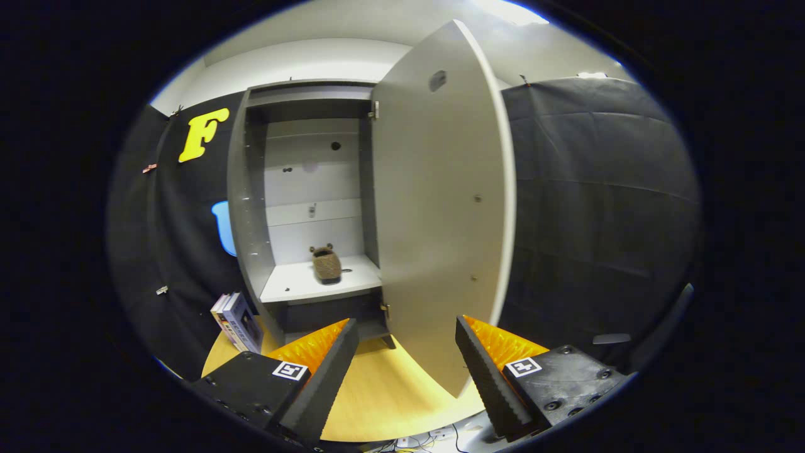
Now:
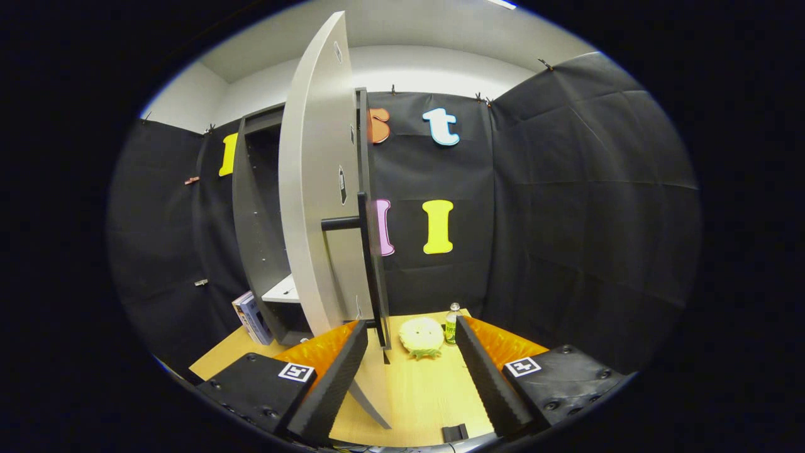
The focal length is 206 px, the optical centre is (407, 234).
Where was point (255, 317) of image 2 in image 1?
[241, 324]
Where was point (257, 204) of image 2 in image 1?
[247, 189]
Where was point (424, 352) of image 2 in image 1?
hidden
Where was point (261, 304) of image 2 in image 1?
[260, 306]
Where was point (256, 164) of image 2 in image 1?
[249, 142]
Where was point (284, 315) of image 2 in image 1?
[279, 317]
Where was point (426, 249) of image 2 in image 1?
hidden
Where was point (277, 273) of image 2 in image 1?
[265, 269]
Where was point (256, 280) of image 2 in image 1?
[253, 278]
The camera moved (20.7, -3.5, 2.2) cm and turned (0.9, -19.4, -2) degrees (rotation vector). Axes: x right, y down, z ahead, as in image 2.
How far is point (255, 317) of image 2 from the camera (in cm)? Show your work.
Match in image 1: (241, 324)
Lens distortion: too large to triangulate
Depth by eye ≈ 57.5 cm
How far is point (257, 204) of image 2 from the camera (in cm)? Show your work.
Match in image 1: (247, 189)
Lens distortion: too large to triangulate
Depth by eye ≈ 51.4 cm
